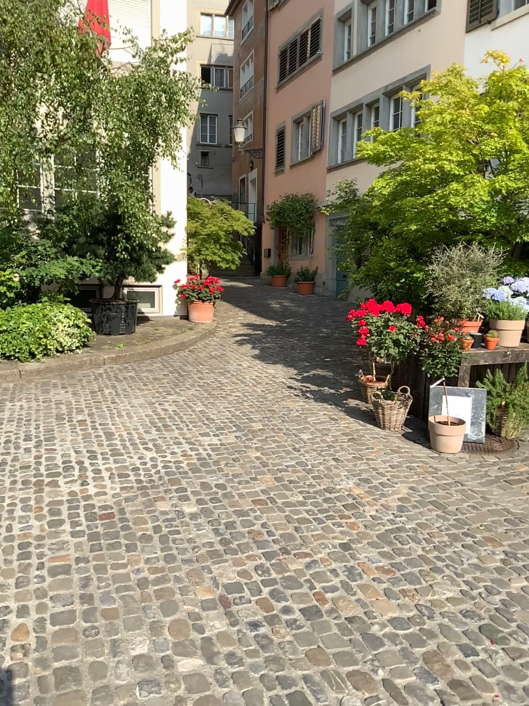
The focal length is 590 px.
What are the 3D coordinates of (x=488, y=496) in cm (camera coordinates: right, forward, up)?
(143, 376, -93)

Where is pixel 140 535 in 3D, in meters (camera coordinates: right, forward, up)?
(-0.65, 3.05, -0.96)

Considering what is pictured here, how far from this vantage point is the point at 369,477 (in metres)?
4.00

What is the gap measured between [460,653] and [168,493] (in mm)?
1900

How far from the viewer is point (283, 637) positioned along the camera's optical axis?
231cm

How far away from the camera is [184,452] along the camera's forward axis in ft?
14.2

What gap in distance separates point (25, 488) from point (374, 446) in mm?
2583

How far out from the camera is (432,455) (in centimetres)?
451

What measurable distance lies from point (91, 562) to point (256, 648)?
3.14 feet

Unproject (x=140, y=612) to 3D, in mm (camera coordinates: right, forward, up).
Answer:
(-517, 2422, -1078)

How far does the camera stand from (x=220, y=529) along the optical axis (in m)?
3.16

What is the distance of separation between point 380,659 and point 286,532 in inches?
40.1

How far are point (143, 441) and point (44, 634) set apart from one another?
228 cm

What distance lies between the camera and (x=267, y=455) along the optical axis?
435 centimetres

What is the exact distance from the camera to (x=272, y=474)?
3.98 metres

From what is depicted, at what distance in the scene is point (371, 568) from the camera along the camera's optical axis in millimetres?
2855

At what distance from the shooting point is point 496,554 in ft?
10.0

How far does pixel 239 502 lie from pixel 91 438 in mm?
1563
